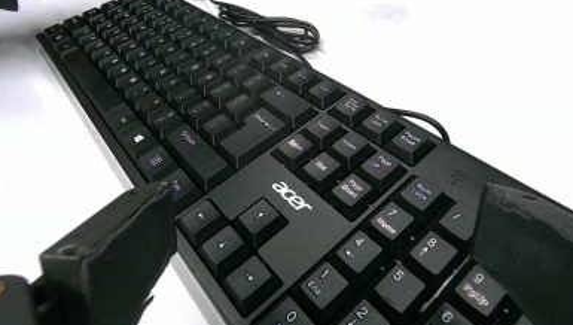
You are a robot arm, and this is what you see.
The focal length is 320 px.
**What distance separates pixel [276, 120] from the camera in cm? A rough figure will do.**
18

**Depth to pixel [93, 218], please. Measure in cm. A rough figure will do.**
7

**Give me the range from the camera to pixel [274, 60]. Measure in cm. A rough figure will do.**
22

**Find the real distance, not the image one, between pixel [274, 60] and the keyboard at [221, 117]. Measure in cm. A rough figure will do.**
6

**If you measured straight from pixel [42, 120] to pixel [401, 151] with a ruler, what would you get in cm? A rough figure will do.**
25

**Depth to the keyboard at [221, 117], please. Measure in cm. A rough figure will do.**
19

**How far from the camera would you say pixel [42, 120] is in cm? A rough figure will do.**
24

